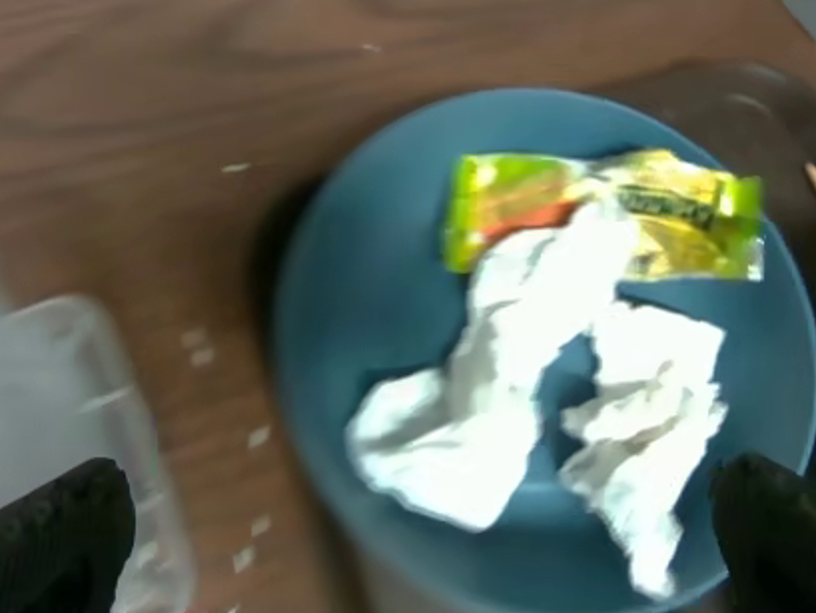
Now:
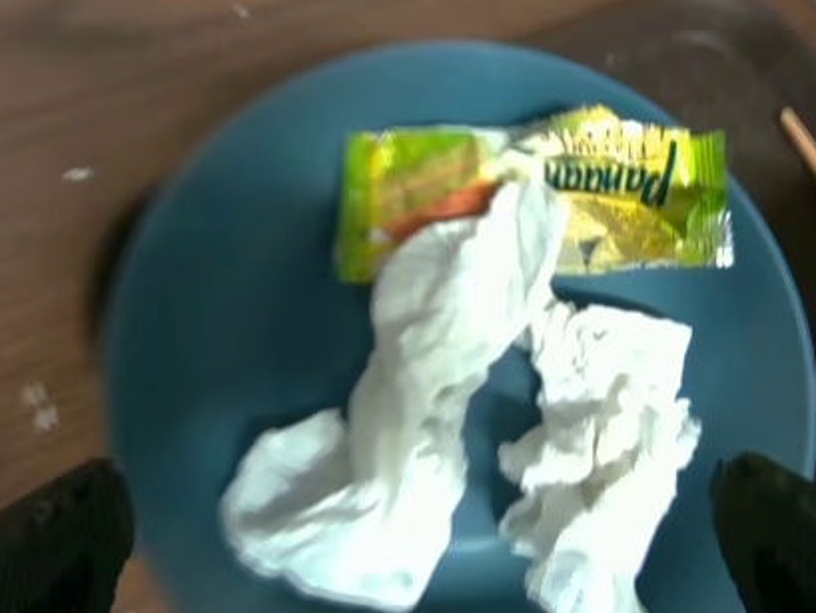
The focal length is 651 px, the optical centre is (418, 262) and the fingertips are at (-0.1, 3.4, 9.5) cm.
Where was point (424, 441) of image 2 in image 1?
[506, 398]
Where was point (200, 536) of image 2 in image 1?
[332, 452]
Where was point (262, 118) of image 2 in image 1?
[393, 140]
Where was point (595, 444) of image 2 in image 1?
[641, 412]
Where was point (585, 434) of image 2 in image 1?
[633, 403]
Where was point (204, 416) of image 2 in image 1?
[335, 364]
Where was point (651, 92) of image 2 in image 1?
[702, 141]
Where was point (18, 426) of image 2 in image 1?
[182, 360]
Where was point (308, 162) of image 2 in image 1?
[424, 176]
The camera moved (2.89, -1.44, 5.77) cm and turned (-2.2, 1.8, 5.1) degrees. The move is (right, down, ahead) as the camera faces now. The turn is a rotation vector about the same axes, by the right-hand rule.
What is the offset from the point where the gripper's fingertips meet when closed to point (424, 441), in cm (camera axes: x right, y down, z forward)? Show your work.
Same point in image 1: (506, 398)
Lens distortion: small
Without the rotation = (506, 398) rotated by (2.2, -1.8, -5.1) degrees = (495, 364)
Parallax in y = 364 - 441 = -77 px
Pixels from centre = 364 - 262 = 102 px
Depth = (focal length · move down - pixels from centre · move ahead) / parallax = (651 · (-1.44) - 102 · 5.77) / (-77) = (-937.44 - 588.54) / (-77) = -1525.98 / (-77) = 19.8 cm
Right of the camera = (x - centre x) · depth / focal length = (424 - 418) · 19.8 / 651 = 0.2 cm
Down from the camera = (y - centre y) · depth / focal length = (441 - 262) · 19.8 / 651 = 5.4 cm
From the fingertips = (right, down, depth) - fingertips = (0.2, 5.4, 19.8) - (-0.1, 3.4, 9.5) = (0.3, 2.0, 10.3) cm
Is that point where the fingertips would close? no
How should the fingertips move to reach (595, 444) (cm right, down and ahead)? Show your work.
Same point in image 1: (641, 412)
Lens distortion: small
Without the rotation = (641, 412) rotated by (2.2, -1.8, -5.1) degrees = (628, 365)
Parallax in y = 365 - 444 = -79 px
Pixels from centre = 365 - 262 = 103 px
Depth = (focal length · move down - pixels from centre · move ahead) / parallax = (651 · (-1.44) - 103 · 5.77) / (-79) = (-937.44 - 594.31) / (-79) = -1531.75 / (-79) = 19.4 cm
Right of the camera = (x - centre x) · depth / focal length = (595 - 418) · 19.4 / 651 = 5.3 cm
Down from the camera = (y - centre y) · depth / focal length = (444 - 262) · 19.4 / 651 = 5.4 cm
From the fingertips = (right, down, depth) - fingertips = (5.3, 5.4, 19.4) - (-0.1, 3.4, 9.5) = (5.4, 2.0, 9.9) cm
Is that point where the fingertips would close? no
